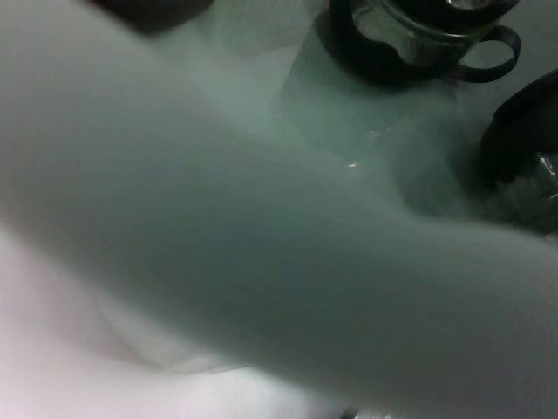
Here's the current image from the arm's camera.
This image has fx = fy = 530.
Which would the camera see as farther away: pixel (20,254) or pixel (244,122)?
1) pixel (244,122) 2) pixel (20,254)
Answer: 1) pixel (244,122)
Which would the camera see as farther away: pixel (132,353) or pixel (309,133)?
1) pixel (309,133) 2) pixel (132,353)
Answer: 1) pixel (309,133)
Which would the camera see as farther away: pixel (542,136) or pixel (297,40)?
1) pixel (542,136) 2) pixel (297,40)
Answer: 2) pixel (297,40)
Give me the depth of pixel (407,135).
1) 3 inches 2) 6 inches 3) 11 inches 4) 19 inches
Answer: 3) 11 inches
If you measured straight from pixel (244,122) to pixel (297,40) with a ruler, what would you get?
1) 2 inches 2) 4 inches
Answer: 1) 2 inches
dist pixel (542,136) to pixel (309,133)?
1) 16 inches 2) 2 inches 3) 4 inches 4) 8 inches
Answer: 3) 4 inches
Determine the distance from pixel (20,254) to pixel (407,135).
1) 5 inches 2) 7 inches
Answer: 2) 7 inches
